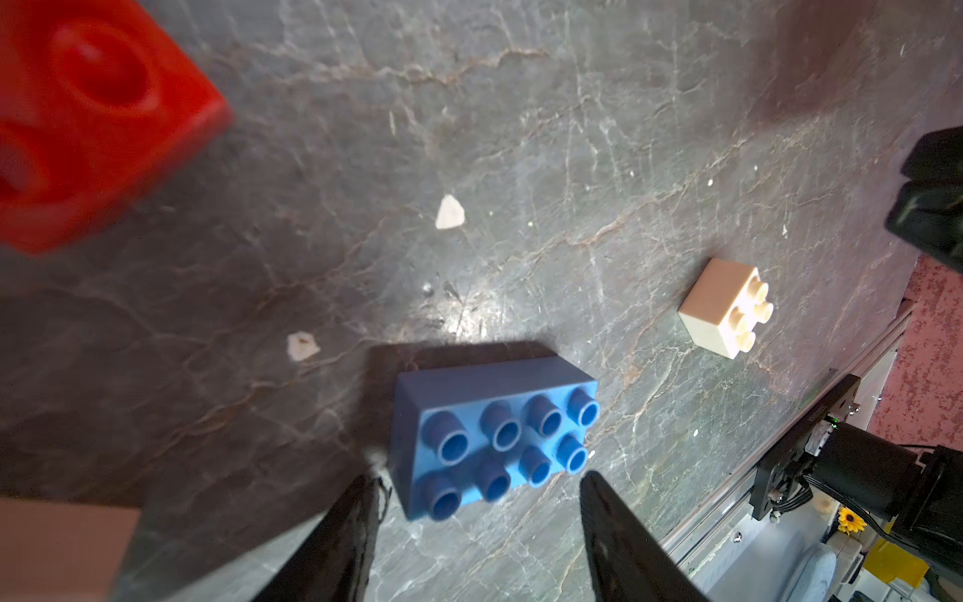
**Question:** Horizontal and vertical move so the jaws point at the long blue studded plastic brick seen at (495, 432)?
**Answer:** 4 millimeters right, 19 millimeters up

